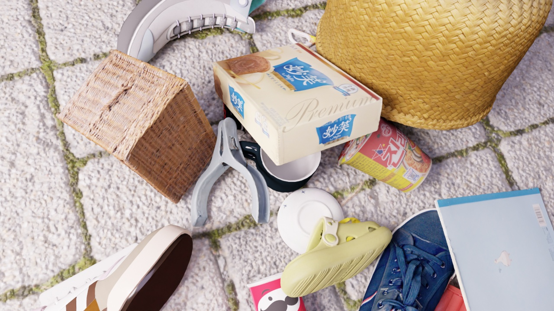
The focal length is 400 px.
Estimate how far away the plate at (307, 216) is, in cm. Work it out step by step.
Edge pixels: (282, 240), (333, 196)
Actual size ~ 10.0 cm
Size in pixels = sqrt((333 - 282)**2 + (240 - 196)**2) = 67 px
Distance = focal length * actual size / size in pixels = 400 * 10.0 / 67 = 59.7 cm
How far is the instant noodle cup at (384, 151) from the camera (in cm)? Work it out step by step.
Edge pixels: (345, 143), (426, 176)
Actual size ~ 13.3 cm
Size in pixels = sqrt((426 - 345)**2 + (176 - 143)**2) = 87 px
Distance = focal length * actual size / size in pixels = 400 * 13.3 / 87 = 61.1 cm
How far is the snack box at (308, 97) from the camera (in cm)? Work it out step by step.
Edge pixels: (213, 64), (378, 126)
Actual size ~ 24.4 cm
Size in pixels = sqrt((378 - 213)**2 + (126 - 64)**2) = 176 px
Distance = focal length * actual size / size in pixels = 400 * 24.4 / 176 = 55.5 cm
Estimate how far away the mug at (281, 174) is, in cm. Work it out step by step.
Edge pixels: (240, 147), (320, 159)
Actual size ~ 11.9 cm
Size in pixels = sqrt((320 - 240)**2 + (159 - 147)**2) = 81 px
Distance = focal length * actual size / size in pixels = 400 * 11.9 / 81 = 58.8 cm
